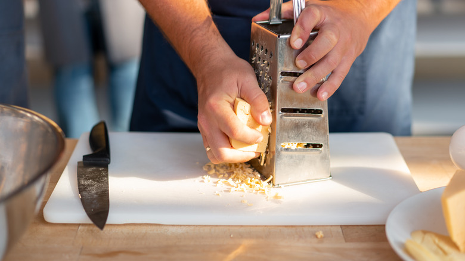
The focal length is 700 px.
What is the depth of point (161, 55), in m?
1.174
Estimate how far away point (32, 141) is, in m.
0.769
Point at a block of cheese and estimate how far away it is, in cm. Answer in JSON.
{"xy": [251, 124], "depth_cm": 86.4}
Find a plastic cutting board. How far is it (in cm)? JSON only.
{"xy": [195, 201], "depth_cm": 85.5}
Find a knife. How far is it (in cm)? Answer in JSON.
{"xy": [95, 177], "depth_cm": 90.0}
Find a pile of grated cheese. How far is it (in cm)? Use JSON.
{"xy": [239, 178], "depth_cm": 90.5}
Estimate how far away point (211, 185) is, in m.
0.891
